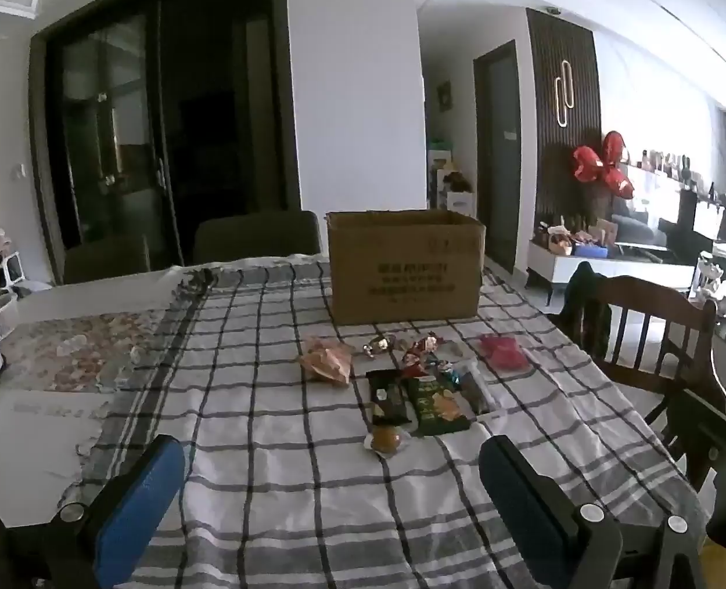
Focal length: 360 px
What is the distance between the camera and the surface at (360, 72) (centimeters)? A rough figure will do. Its depth is about 143 centimeters.
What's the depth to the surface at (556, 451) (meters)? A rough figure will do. Maybe 0.29 meters.
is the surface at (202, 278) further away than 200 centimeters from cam No.
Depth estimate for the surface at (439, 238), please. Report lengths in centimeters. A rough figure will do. Maybe 51 centimeters.
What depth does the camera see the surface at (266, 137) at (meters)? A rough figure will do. Estimated at 1.62 meters.
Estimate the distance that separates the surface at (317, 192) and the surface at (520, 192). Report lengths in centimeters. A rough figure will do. Approximately 202 centimeters.
